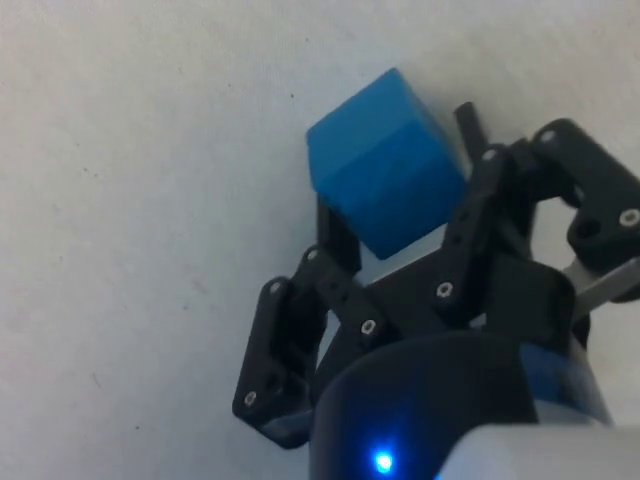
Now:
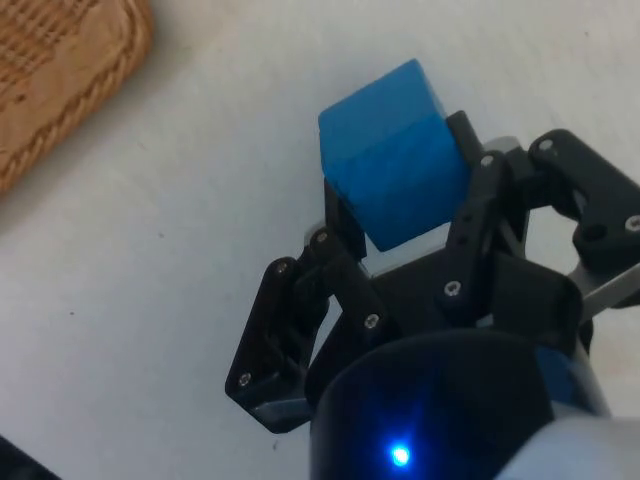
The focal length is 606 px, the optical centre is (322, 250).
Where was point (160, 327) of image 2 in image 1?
[8, 422]
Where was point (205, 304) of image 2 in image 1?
[51, 388]
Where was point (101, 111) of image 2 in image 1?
out of view
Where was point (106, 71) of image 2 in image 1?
out of view
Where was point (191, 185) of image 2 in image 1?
out of view
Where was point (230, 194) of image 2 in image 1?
[23, 253]
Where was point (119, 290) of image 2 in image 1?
out of view
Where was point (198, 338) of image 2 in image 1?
[60, 427]
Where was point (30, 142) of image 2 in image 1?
out of view
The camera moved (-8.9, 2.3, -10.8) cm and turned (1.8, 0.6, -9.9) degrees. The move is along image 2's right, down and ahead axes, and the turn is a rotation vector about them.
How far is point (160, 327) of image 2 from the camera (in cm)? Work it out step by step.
Match in image 1: (8, 422)
Lens distortion: small
With the camera's turn undone = (8, 422) rotated by (-1.8, -0.6, 9.9) degrees = (-30, 386)
Disparity in x = -30 - 160 = -190 px
Pixels from centre = -30 - 322 = -352 px
Depth = (focal length * move right - pixels from centre * move ahead) / disparity = (606 * (-8.9) - (-352) * (-10.8)) / (-190) = (-5393.4 - 3801.6) / (-190) = -9195 / (-190) = 48.4 cm
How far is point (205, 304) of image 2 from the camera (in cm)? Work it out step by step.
Match in image 1: (51, 388)
Lens distortion: small
With the camera's turn undone = (51, 388) rotated by (-1.8, -0.6, 9.9) degrees = (20, 359)
Disparity in x = 20 - 205 = -185 px
Pixels from centre = 20 - 322 = -302 px
Depth = (focal length * move right - pixels from centre * move ahead) / disparity = (606 * (-8.9) - (-302) * (-10.8)) / (-185) = (-5393.4 - 3261.6) / (-185) = -8655 / (-185) = 46.8 cm
